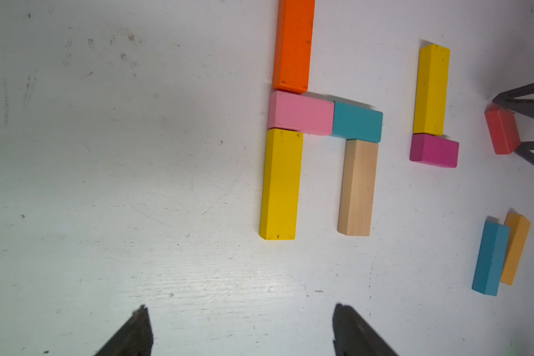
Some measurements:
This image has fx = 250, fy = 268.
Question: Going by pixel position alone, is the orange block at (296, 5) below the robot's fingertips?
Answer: No.

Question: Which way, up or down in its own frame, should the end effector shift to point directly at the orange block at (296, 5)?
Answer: Up.

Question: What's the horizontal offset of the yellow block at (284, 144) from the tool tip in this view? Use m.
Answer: 0.031 m to the right.

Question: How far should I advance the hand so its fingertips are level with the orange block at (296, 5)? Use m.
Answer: 0.187 m.

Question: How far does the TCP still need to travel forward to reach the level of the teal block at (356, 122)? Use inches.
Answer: 6.7 in.

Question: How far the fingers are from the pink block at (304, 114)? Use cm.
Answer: 16.6 cm.

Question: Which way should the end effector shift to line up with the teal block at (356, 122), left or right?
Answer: Right.

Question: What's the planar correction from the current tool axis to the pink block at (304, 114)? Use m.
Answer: 0.049 m to the right / 0.036 m up.

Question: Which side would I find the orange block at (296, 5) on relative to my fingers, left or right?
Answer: Right.

